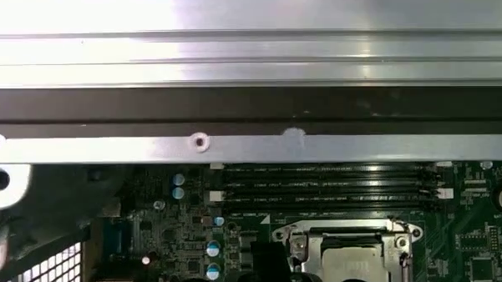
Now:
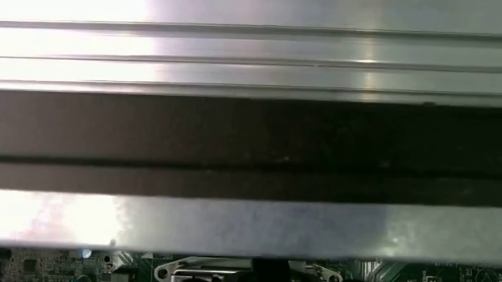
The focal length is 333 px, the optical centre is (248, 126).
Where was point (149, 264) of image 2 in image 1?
[267, 228]
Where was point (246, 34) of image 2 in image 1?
[323, 36]
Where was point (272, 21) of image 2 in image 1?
[344, 24]
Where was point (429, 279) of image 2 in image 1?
[491, 228]
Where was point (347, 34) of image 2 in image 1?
[406, 33]
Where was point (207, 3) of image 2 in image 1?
[289, 11]
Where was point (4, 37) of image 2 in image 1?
[117, 46]
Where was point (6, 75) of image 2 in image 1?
[121, 79]
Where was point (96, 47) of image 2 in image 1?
[196, 52]
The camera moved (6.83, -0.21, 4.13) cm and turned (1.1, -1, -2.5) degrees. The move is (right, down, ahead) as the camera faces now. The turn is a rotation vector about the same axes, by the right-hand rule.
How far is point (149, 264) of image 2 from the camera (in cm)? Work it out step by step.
Match in image 1: (267, 228)
Lens distortion: small
Corrected for the turn = (267, 228) rotated by (-1.1, 1, 2.5) degrees = (268, 236)
Parallax in x = 268 - 149 = 119 px
Pixels from centre = 268 - 248 = 20 px
Depth = (focal length × move right - pixels from centre × move ahead) / parallax = (333 × 6.83 - 20 × 4.13) / 119 = (2274.39 - 82.6) / 119 = 2191.79 / 119 = 18.4 cm
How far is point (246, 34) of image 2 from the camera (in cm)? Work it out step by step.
Match in image 1: (323, 36)
Lens distortion: small
Corrected for the turn = (323, 36) rotated by (-1.1, 1, 2.5) degrees = (332, 46)
Parallax in x = 332 - 246 = 86 px
Pixels from centre = 332 - 248 = 84 px
Depth = (focal length × move right - pixels from centre × move ahead) / parallax = (333 × 6.83 - 84 × 4.13) / 86 = (2274.39 - 346.92) / 86 = 1927.47 / 86 = 22.4 cm
